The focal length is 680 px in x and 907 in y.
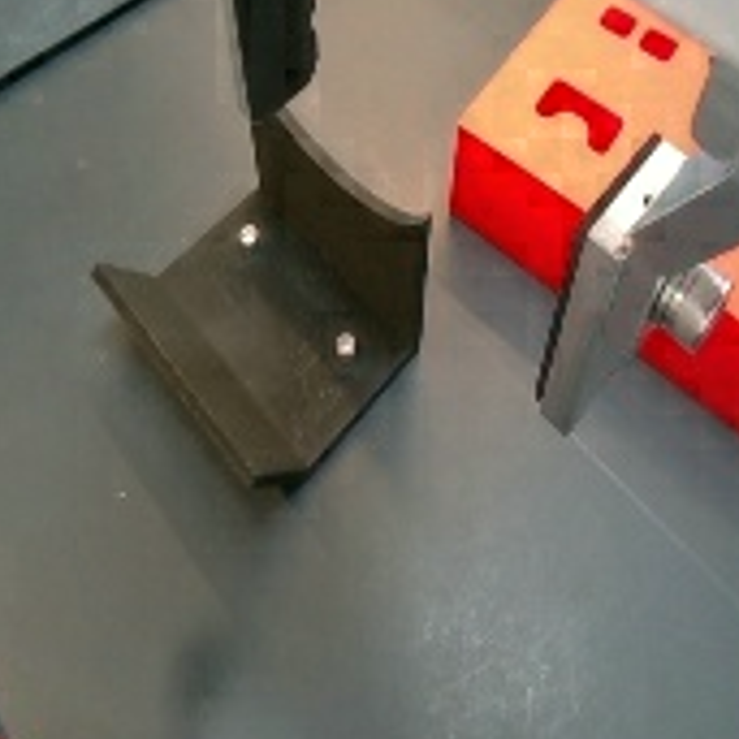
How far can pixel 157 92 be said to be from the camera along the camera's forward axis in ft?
1.40

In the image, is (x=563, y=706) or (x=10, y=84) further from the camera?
(x=10, y=84)

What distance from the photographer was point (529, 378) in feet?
1.11

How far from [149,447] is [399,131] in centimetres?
20.5

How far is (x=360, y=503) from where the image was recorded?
12.23 inches

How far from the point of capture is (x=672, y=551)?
0.30 meters

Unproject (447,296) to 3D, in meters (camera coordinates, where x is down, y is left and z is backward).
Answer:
(-0.030, -0.042, -0.360)

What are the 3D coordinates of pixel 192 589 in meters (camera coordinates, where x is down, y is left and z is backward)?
(0.072, 0.077, -0.295)

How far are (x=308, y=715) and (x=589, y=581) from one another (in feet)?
0.42

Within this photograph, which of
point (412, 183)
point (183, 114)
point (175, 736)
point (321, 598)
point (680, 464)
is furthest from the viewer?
point (183, 114)

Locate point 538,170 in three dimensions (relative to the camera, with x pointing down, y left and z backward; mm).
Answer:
(-73, -83, -328)

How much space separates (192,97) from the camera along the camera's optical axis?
42.6 centimetres

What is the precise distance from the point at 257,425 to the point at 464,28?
0.27 m

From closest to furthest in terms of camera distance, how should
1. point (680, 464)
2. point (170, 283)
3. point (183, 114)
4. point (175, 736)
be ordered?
1. point (175, 736)
2. point (680, 464)
3. point (170, 283)
4. point (183, 114)

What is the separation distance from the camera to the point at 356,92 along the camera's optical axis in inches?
16.83

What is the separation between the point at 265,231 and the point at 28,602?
17.7 cm

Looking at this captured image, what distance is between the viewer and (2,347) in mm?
347

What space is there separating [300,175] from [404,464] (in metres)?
0.12

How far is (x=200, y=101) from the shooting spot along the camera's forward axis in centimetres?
42.5

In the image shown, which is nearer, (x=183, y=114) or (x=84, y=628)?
(x=84, y=628)

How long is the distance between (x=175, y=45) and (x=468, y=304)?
0.25 meters

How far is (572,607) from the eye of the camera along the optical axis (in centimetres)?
29.0

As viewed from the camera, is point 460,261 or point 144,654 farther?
point 460,261
